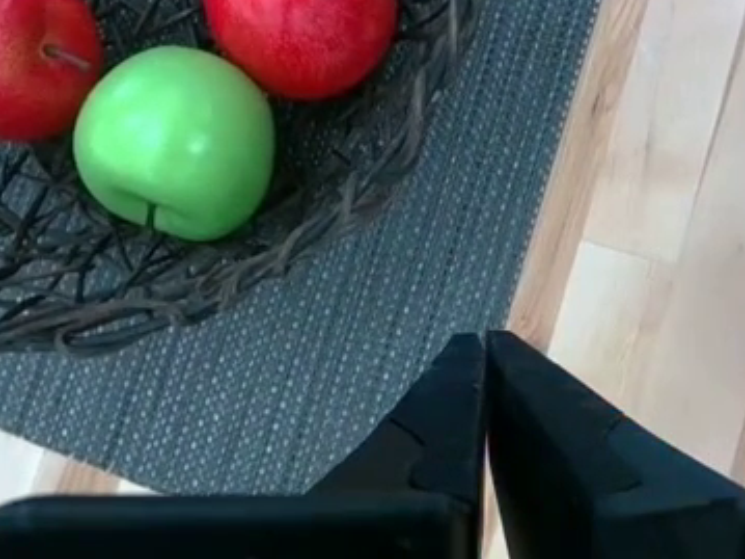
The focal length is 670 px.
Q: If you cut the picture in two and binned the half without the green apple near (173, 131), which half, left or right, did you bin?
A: right
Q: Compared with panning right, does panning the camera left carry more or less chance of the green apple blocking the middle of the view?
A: more
